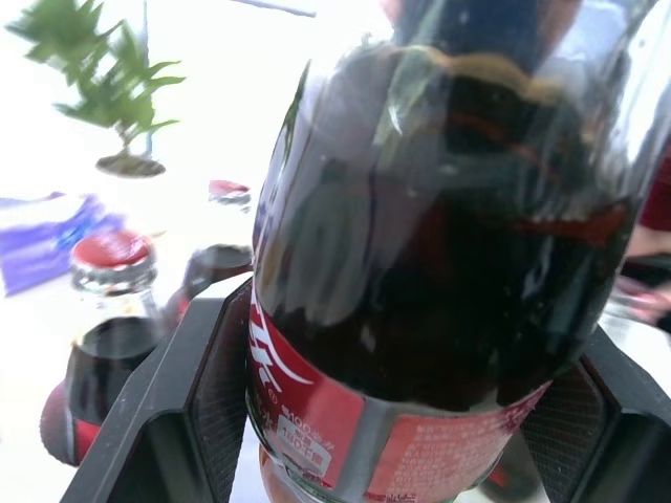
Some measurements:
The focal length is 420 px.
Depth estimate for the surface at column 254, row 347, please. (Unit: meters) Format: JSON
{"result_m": 0.069}

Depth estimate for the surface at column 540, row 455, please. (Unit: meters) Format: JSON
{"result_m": 0.072}

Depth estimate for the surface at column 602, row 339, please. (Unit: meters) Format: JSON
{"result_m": 0.069}

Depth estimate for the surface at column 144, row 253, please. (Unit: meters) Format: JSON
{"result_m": 0.177}

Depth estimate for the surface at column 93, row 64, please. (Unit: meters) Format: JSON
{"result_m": 0.464}

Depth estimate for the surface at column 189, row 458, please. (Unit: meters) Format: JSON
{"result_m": 0.060}

